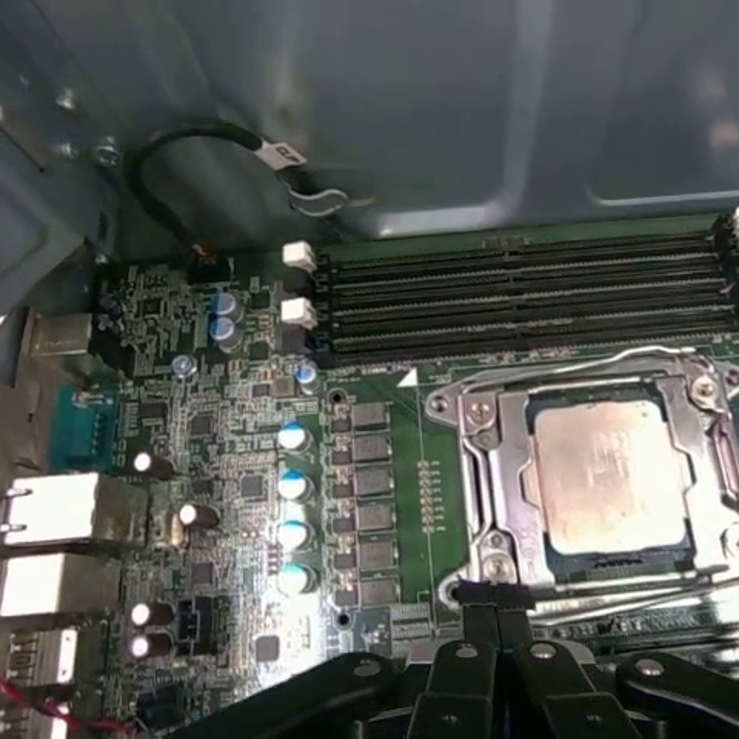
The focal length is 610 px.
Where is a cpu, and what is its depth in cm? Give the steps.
Location: (610, 470)
Opposite edges: (602, 403), (619, 553)
Apparent size = sqrt((619 - 602)^2 + (553 - 403)^2) = 151 px
Real size ≈ 4.4 cm
Distance = focal length * real size / apparent size = 610 * 4.4 / 151 = 17.8 cm
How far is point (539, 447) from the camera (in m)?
0.183
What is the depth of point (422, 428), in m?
0.193
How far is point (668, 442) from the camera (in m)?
0.184
